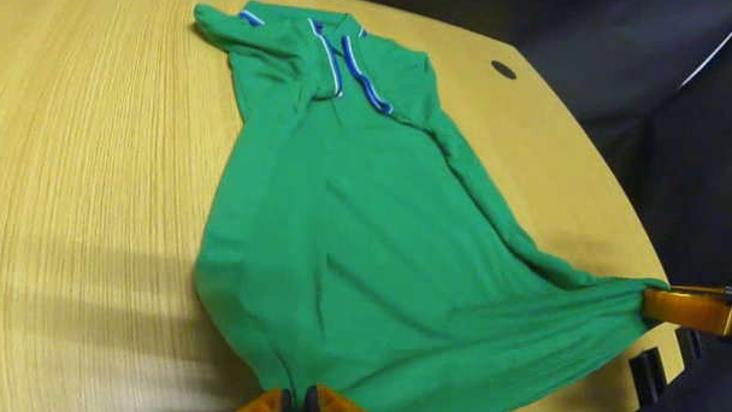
Camera-to-green shirt located at x=359, y=231 range? Answer in centimetres.
Approx. 26.2 centimeters.
In the actual world, the green shirt located at x=359, y=231 is how far from the spot at pixel x=161, y=393? Answer in centimetres.
Approx. 17.2 centimeters.
Which object, the spot at pixel x=379, y=247 or the spot at pixel x=161, y=393, has more distance to the camera?
The spot at pixel x=379, y=247.
Tell me if the spot at pixel x=94, y=136 is nearer to the camera than 10 centimeters.
No.
How far into the scene is the spot at pixel x=199, y=406, counting from the camera? Answer in centimetres.
Approx. 17.1 centimeters.
How far apart are the spot at pixel x=316, y=298 and the spot at pixel x=94, y=136 in real space, point to point? Answer in centimetres.
Approx. 22.1 centimeters.
Please tell me the depth of the spot at pixel x=195, y=187 as seen from the camera. Answer in centimetres.
Approx. 25.1 centimeters.
If you measured straight from the spot at pixel x=58, y=292 to the spot at pixel x=199, y=406 with a ruler, what would you get? Answer in centimetres.
Approx. 11.9 centimeters.
